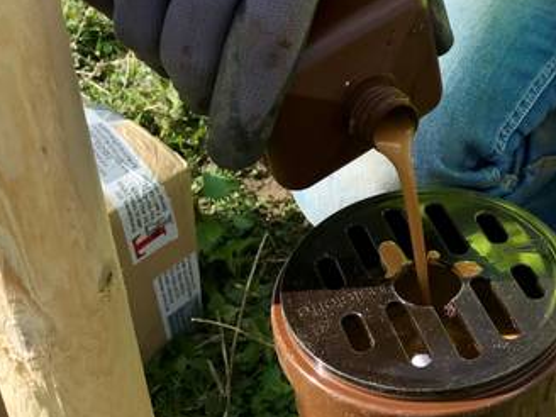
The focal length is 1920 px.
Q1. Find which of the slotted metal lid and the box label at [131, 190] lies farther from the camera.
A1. The box label

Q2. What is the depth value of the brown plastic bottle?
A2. 76.9 centimetres

